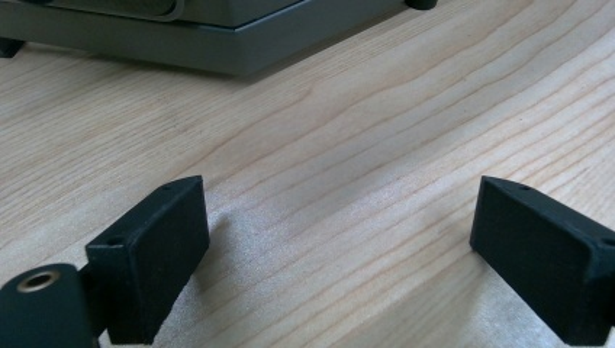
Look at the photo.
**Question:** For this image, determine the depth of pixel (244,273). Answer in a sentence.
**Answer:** The estimated depth of pixel (244,273) from the camera is 10.6 cm.

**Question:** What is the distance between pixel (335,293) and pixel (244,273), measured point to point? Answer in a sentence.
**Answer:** The segment joining pixel (335,293) and pixel (244,273) has a length of 3.1 cm.

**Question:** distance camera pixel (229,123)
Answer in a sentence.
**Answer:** The z-distance from the camera to pixel (229,123) is 14.2 cm.

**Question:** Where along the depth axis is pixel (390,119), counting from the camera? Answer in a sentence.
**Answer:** The distance between the camera and pixel (390,119) comes out to 13.9 cm.

